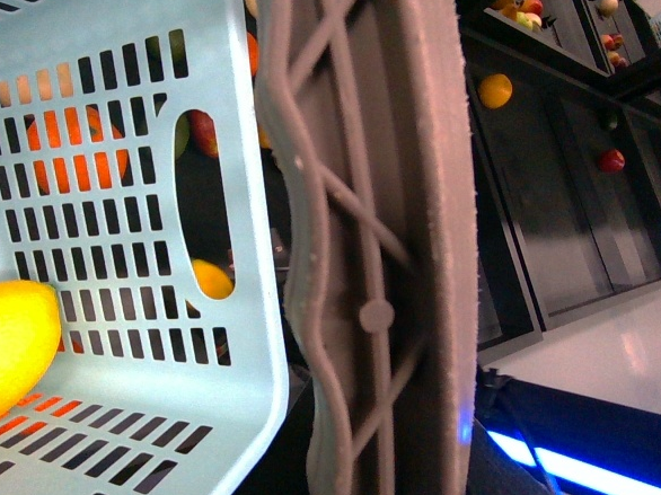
Locate a yellow fruit and estimate the distance from the camera (m).
column 5, row 346, 0.242 m

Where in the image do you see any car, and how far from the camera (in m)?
no car in this image

